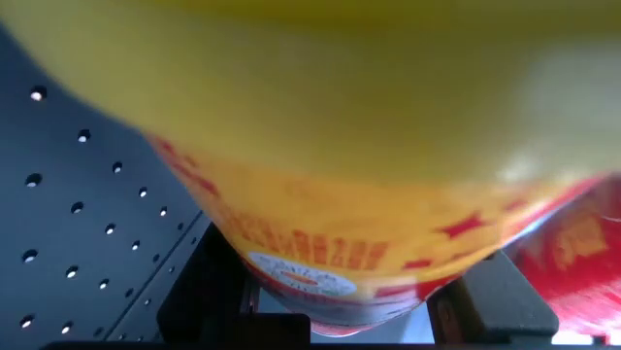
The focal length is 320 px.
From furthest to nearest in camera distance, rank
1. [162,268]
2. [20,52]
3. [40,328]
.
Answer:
[162,268] → [40,328] → [20,52]

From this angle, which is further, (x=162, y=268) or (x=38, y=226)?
(x=162, y=268)

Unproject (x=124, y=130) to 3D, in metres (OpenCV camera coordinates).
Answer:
(-0.089, -0.022, 0.152)

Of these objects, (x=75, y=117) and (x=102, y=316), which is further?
(x=102, y=316)

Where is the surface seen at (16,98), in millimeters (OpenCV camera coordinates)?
(-100, -26, 108)

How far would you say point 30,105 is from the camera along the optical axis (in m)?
0.113

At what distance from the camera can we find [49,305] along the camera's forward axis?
5.93 inches

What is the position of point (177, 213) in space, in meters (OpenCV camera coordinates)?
(-0.088, 0.025, 0.211)

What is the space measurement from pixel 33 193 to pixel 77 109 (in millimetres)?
38

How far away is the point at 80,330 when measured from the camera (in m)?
0.174

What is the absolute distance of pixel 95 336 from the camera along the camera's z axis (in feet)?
0.613

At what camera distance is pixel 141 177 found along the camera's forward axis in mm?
172

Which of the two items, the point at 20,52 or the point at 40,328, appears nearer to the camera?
the point at 20,52

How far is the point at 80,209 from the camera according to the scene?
147 mm

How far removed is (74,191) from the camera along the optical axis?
0.461 feet

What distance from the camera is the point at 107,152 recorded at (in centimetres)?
14.8

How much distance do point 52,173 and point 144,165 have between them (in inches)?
1.77

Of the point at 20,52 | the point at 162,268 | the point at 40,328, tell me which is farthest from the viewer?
the point at 162,268

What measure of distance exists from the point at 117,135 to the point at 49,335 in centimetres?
10.7

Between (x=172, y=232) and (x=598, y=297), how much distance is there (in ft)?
0.784

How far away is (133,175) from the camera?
0.167 meters

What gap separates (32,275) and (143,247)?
59 mm
